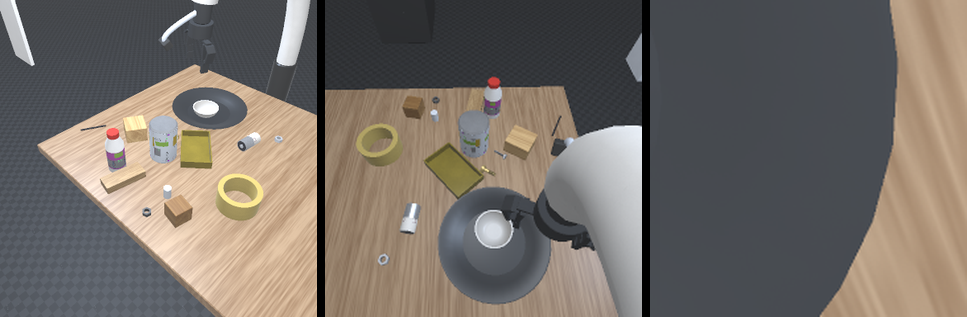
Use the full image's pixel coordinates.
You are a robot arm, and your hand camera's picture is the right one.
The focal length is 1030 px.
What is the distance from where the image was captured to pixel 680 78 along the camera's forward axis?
23.6 centimetres

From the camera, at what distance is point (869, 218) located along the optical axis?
0.793ft

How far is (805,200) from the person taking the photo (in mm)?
244

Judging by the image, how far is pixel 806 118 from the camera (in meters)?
0.233
